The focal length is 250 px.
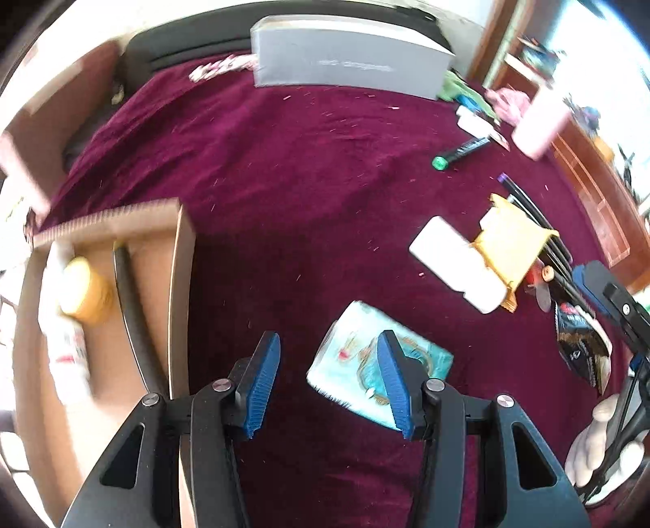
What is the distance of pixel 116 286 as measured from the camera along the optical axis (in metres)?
0.134

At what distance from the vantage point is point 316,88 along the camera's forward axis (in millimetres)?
278

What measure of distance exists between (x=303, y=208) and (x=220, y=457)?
175 millimetres

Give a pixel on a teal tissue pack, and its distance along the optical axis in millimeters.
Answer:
(358,358), 111 millimeters

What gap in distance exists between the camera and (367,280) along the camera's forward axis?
6.74 inches

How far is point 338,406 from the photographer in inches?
5.33

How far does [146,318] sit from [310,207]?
0.150 meters

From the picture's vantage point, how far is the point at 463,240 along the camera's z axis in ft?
0.521

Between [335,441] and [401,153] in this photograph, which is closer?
[335,441]

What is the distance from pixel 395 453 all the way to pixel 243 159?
0.875ft

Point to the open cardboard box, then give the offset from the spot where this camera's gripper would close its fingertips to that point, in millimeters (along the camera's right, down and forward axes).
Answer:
(179, 264), offset (-86, -41, -2)

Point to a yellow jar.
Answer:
(85,291)

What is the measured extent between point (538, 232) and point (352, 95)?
0.941 feet

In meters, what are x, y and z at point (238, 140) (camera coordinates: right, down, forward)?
(-0.090, -0.138, 0.218)

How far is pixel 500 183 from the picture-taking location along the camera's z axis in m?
0.243

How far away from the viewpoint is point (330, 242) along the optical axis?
18.0 cm

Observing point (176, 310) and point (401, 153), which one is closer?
point (176, 310)

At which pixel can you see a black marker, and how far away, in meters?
(130, 309), 0.128 meters

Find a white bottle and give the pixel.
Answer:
[67,345]

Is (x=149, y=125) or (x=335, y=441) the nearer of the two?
(x=335, y=441)

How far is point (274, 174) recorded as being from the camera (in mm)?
203

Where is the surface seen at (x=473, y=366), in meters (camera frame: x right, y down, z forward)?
(0.108, 0.067, 0.151)
